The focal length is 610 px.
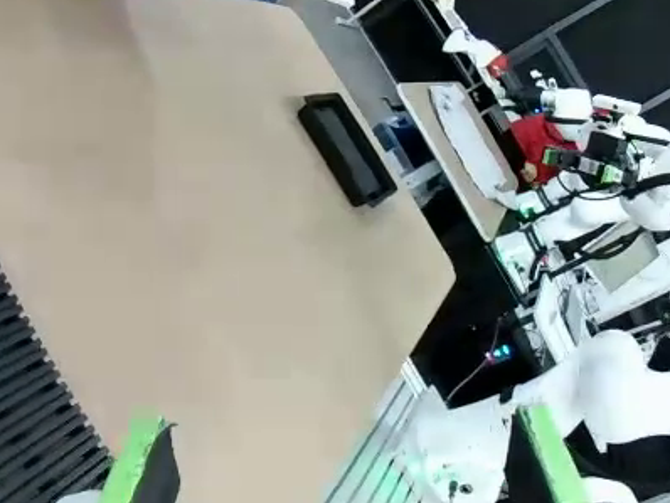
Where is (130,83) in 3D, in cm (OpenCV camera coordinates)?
(-20.9, -17.2, 58.4)

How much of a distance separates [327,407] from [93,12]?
1.582ft

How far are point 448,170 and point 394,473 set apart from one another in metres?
1.224

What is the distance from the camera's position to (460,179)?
2.007m

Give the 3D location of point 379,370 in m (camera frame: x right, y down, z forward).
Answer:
(0.054, 0.144, 0.724)

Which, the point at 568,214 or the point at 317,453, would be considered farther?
the point at 568,214

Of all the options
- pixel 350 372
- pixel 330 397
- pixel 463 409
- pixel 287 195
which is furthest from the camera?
pixel 463 409

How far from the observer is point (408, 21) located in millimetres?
4509

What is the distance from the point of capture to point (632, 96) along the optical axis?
427.5 cm

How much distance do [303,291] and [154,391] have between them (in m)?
0.265

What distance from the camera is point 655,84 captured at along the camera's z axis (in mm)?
4174

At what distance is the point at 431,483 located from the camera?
934 mm

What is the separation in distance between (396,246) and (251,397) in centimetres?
46.8

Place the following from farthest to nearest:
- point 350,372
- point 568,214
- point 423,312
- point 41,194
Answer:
point 568,214
point 423,312
point 350,372
point 41,194

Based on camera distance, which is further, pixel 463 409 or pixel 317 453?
pixel 463 409

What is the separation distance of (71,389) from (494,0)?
4727 mm

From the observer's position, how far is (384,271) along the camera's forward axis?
2.833ft

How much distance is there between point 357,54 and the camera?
455.9cm

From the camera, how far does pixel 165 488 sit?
0.413 ft

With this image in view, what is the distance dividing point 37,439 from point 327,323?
40.2cm

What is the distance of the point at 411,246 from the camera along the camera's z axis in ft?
3.242

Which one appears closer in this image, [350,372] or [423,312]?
[350,372]

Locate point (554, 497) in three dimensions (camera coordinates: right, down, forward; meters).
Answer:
(0.043, 0.048, 0.108)
